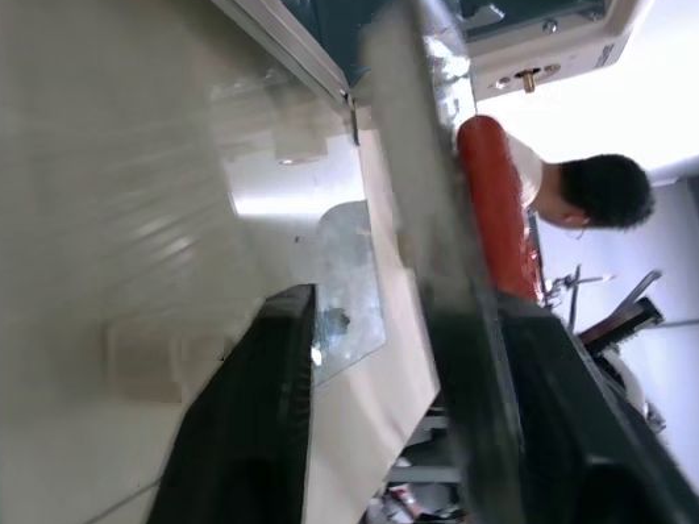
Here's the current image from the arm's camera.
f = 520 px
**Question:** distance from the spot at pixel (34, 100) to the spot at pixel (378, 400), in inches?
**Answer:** I get 11.9 inches.

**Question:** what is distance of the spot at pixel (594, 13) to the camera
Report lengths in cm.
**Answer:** Its depth is about 28.1 centimeters.

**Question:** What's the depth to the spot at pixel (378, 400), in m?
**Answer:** Looks like 0.381 meters.

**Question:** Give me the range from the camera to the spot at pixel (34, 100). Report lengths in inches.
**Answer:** The spot at pixel (34, 100) sits about 5.5 inches away.

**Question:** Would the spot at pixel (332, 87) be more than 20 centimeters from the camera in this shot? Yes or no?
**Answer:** yes

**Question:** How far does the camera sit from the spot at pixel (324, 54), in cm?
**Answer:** Looks like 28.8 centimeters.

